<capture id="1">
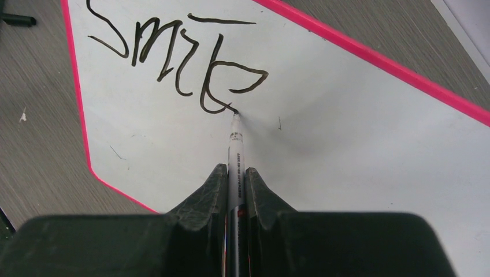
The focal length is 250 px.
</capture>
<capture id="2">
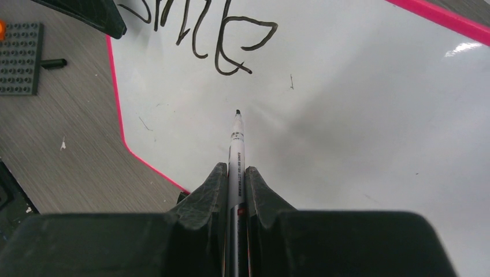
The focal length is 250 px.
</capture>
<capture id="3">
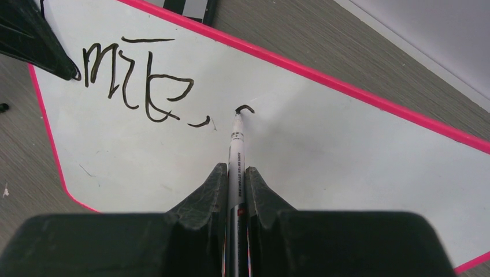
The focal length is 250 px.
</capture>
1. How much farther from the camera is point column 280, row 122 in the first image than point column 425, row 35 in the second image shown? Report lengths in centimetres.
6.2
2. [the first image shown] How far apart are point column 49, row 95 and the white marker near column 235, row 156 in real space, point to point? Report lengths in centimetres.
36.6
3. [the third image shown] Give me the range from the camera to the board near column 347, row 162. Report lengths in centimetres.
18.4
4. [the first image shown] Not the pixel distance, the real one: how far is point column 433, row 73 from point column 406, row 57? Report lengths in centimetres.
4.7
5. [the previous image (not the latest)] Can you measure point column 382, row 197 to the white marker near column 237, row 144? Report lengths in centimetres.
12.8
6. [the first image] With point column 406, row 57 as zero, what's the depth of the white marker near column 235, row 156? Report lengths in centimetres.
-23.0
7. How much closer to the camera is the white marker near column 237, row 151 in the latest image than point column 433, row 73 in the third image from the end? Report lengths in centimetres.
22.6
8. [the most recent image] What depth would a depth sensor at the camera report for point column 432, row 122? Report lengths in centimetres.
15.3
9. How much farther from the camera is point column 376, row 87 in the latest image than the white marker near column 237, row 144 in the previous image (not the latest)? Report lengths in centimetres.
25.3
